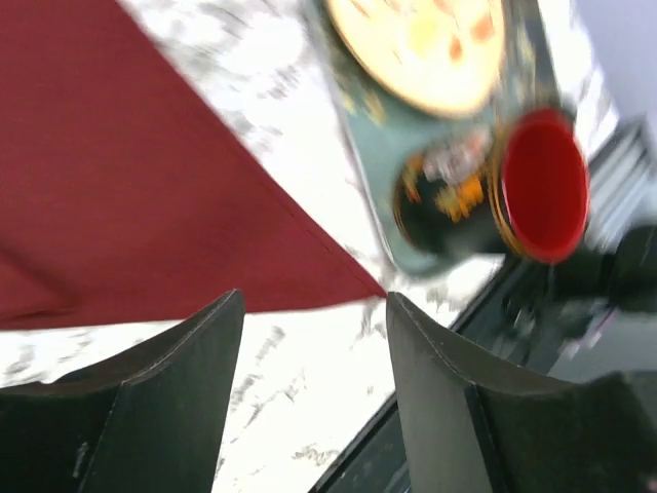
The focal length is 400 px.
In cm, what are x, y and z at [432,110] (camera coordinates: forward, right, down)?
(34.5, 8.7, -12.1)

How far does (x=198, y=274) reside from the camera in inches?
10.58

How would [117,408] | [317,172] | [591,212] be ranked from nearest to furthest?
1. [117,408]
2. [317,172]
3. [591,212]

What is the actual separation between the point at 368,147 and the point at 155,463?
0.301 meters

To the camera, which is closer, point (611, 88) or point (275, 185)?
point (275, 185)

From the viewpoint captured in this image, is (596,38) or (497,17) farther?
(596,38)

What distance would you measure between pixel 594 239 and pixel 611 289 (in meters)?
0.151

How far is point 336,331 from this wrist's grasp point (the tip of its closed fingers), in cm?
18.1

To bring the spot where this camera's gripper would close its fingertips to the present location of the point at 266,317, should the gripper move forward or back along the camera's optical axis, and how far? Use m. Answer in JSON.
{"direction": "forward", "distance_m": 0.145}

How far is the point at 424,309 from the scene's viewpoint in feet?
1.224

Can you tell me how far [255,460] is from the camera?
0.286m

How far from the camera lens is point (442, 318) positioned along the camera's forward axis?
0.384 m

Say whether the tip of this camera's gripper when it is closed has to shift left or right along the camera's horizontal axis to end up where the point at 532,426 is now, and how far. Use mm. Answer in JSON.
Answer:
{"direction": "right", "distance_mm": 31}

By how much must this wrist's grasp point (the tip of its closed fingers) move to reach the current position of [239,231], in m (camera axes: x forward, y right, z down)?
(0.135, -0.058, -0.033)

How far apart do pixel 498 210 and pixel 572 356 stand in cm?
32.9

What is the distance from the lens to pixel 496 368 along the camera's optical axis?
0.261 ft

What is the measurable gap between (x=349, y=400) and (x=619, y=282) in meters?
0.278

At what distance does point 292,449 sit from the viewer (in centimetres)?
30.1

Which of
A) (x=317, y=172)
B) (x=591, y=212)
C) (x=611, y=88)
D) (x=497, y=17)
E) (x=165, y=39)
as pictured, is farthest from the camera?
(x=611, y=88)

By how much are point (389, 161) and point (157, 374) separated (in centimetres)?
30.4

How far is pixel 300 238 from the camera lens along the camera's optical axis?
0.307 meters

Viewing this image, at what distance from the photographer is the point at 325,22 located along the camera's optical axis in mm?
322

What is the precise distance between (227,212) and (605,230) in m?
0.511

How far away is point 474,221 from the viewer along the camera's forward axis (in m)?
0.281

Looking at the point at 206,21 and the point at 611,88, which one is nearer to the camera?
the point at 206,21

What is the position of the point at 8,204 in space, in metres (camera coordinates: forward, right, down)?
(0.219, -0.177, -0.026)

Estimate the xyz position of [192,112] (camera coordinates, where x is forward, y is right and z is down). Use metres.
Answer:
(0.270, -0.094, -0.094)
